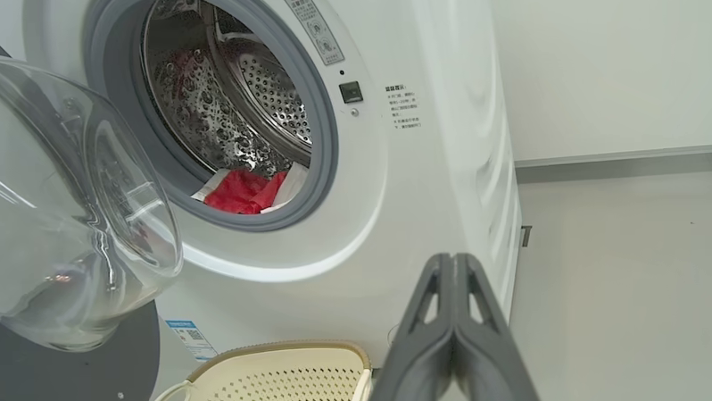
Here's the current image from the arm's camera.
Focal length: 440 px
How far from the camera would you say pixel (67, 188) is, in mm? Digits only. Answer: 391
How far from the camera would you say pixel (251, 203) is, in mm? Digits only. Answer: 627
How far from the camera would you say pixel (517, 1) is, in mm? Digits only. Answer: 829
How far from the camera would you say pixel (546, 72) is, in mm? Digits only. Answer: 883
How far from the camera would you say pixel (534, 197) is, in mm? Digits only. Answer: 995
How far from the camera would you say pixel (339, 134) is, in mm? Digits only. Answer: 486
